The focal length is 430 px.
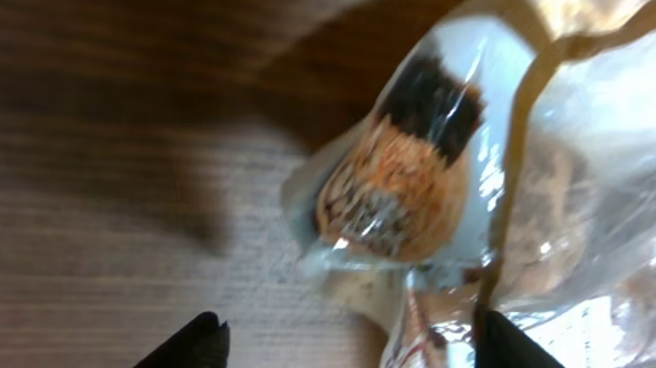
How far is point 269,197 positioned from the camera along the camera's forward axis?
0.336 ft

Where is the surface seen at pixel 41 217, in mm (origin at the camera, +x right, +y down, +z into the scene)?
(-64, 7, 98)

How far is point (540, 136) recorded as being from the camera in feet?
0.34

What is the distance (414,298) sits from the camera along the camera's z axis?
0.10 m

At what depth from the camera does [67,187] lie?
0.10 metres

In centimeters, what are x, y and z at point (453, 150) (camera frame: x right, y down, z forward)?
(2.7, -0.7, 9.1)

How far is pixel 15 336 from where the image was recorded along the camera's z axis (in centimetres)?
11.3

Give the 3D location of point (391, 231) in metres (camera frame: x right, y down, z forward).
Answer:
(0.014, 0.010, 0.093)

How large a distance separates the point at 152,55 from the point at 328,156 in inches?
1.59

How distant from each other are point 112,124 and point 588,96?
10.7 centimetres

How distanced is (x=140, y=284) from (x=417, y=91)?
0.270 ft

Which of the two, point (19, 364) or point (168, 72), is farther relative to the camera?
point (19, 364)

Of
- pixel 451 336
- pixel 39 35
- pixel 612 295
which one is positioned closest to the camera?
pixel 39 35

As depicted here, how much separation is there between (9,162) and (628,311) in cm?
17.6

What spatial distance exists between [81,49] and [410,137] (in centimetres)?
6.5

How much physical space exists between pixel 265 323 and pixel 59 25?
86 millimetres

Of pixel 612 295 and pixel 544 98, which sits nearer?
pixel 544 98

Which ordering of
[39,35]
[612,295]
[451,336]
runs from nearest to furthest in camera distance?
[39,35], [451,336], [612,295]

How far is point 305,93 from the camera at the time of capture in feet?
0.30

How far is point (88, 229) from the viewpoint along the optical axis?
101 millimetres

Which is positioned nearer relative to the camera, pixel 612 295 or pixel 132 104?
pixel 132 104

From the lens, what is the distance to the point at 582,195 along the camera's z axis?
11.3 centimetres

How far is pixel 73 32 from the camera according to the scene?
0.08 meters
